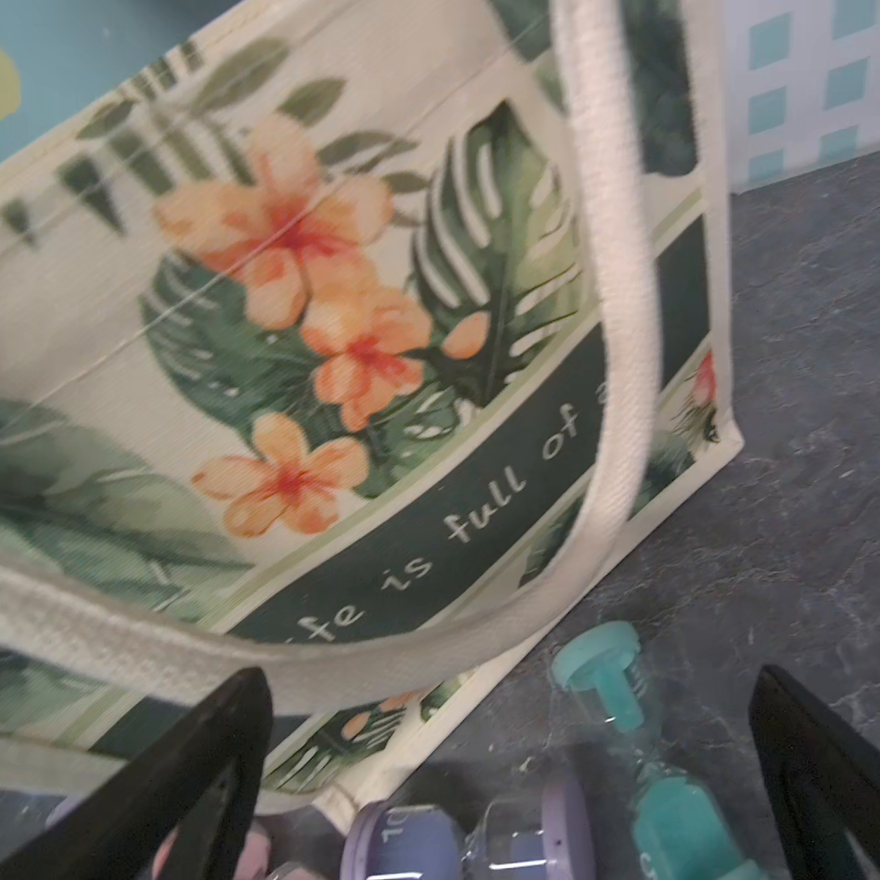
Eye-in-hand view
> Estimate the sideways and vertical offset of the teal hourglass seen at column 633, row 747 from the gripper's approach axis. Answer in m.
0.055 metres right / 0.139 metres down
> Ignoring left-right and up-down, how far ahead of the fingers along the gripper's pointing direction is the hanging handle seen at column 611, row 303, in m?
around 0.079 metres
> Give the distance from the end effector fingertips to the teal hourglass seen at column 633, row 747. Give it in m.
around 0.170 metres
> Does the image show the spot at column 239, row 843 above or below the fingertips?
below
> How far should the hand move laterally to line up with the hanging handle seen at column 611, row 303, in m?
0.027 metres right
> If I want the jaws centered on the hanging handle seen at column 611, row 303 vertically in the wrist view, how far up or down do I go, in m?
0.055 metres up
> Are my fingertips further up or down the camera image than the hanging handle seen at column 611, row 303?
down
